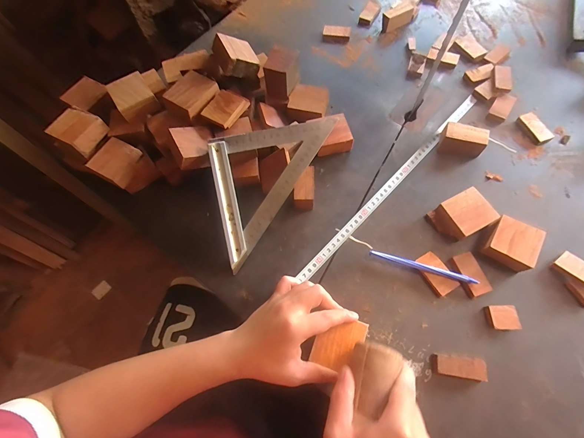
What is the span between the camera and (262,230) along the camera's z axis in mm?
402

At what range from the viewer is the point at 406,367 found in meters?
0.292

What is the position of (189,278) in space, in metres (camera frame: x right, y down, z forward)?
(-0.208, 0.121, 0.571)

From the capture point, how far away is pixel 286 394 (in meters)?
0.437

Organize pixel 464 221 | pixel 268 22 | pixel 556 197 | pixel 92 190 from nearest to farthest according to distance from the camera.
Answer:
1. pixel 464 221
2. pixel 556 197
3. pixel 268 22
4. pixel 92 190

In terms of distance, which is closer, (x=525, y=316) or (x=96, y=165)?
(x=525, y=316)

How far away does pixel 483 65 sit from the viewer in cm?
51.2

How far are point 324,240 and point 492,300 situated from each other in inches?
8.93

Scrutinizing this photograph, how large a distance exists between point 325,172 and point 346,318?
0.746ft

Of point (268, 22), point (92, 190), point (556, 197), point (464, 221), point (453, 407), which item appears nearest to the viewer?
point (453, 407)

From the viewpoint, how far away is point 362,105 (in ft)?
1.644

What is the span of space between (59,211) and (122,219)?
0.235m

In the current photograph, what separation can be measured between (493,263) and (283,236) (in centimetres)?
29.2

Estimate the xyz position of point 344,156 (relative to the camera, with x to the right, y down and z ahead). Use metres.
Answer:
(0.087, -0.103, 0.466)

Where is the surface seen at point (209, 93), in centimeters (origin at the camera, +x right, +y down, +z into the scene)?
(-12.2, -18.6, 41.9)

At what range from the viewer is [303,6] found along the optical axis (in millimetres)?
617

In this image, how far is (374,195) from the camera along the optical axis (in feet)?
1.409

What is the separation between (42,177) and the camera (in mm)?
1116

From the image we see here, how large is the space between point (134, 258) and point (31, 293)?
428 millimetres

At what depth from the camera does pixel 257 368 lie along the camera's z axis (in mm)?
309

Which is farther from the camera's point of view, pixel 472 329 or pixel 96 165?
pixel 96 165

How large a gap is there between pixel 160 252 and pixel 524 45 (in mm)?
1417

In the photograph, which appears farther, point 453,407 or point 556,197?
point 556,197
